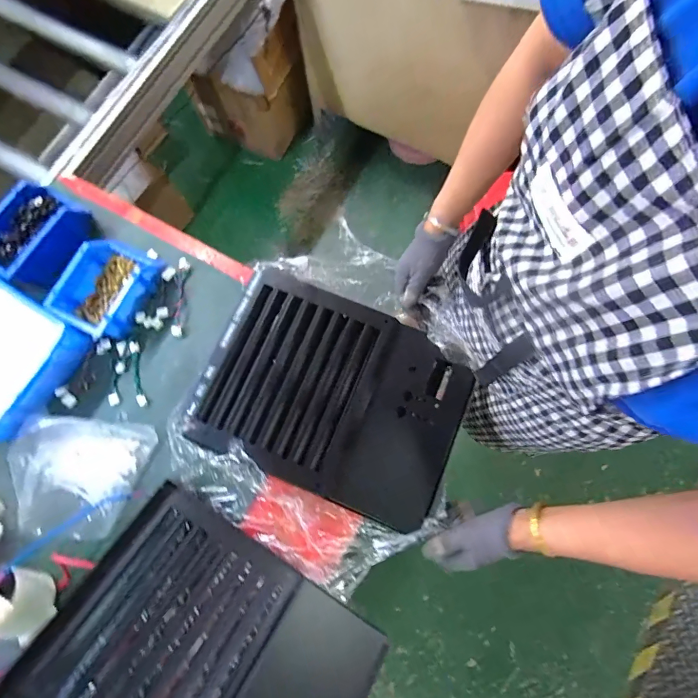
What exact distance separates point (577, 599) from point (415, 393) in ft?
3.826

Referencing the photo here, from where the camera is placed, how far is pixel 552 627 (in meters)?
1.214

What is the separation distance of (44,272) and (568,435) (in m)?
0.815

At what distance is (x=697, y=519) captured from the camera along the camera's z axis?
35.4 cm

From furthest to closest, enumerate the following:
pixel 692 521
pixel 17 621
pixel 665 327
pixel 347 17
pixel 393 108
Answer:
pixel 393 108 > pixel 347 17 > pixel 17 621 > pixel 692 521 > pixel 665 327

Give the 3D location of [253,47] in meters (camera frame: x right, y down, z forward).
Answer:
(-0.312, -0.986, 1.266)

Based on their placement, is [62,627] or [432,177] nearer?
[62,627]

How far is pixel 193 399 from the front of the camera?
570mm

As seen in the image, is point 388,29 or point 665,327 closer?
point 665,327

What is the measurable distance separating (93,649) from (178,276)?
1.728ft

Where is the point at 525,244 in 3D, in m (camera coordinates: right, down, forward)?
(0.147, -0.087, 0.322)

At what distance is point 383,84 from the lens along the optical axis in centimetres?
127.2

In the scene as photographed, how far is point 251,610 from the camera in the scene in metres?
0.532

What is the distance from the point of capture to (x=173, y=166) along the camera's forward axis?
1456 mm

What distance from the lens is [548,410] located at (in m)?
0.460

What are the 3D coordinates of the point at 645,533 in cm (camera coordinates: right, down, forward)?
(29.2, 18.2, 38.2)

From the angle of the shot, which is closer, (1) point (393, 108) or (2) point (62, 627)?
(2) point (62, 627)

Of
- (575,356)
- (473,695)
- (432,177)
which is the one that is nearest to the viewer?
(575,356)

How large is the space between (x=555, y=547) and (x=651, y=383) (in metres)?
0.297

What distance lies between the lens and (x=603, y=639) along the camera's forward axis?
119.4cm

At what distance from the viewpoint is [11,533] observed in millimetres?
562

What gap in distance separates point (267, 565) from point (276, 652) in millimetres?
103

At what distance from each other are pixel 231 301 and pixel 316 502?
1.176 ft
